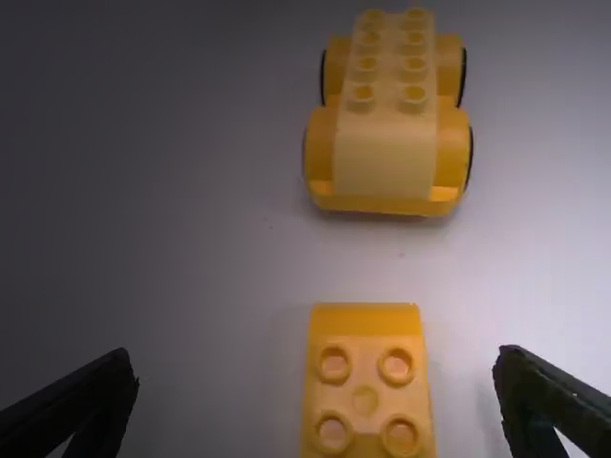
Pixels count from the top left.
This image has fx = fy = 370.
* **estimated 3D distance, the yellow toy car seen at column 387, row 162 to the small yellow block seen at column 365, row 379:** 2.6 in
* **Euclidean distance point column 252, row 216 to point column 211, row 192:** 1.0 in
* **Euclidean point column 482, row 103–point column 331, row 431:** 6.3 in
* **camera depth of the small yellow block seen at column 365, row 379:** 3.8 in
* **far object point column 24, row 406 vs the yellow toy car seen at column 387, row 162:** The yellow toy car seen at column 387, row 162
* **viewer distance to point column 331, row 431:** 3.6 in
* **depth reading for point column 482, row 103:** 7.0 in
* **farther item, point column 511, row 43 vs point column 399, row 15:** Point column 511, row 43
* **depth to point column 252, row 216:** 6.1 in
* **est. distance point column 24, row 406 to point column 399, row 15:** 6.9 in
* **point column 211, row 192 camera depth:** 6.5 in
